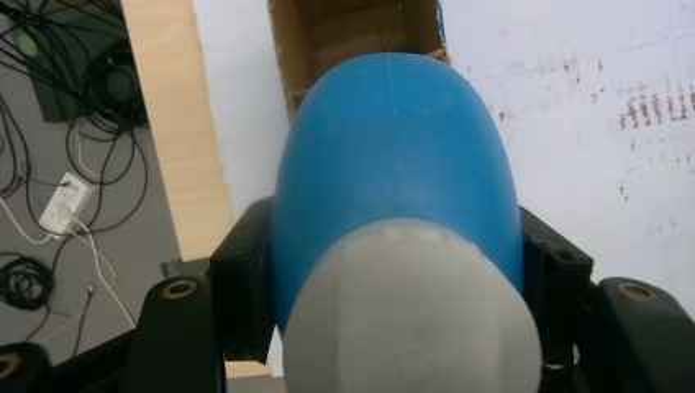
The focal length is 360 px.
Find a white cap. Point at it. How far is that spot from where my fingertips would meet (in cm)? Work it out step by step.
Where the fingertips would meet: at (378, 220), depth ≈ 11.4 cm
White cap: at (412, 323), depth ≈ 5.4 cm
Forward = object depth − fingertip depth = 5.4 − 11.4 = -6.0 cm
Right of the fingertips ≈ 0.0 cm
Down from the fingertips ≈ 1.2 cm
Straight-line distance = √(forward² + right² + down²) = √((-6.0)² + 0.0² + 1.2²) = 6.1 cm
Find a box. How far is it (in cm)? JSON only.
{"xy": [327, 31], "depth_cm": 36.2}
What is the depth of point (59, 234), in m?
1.195
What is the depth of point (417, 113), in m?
0.074
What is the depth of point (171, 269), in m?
0.464
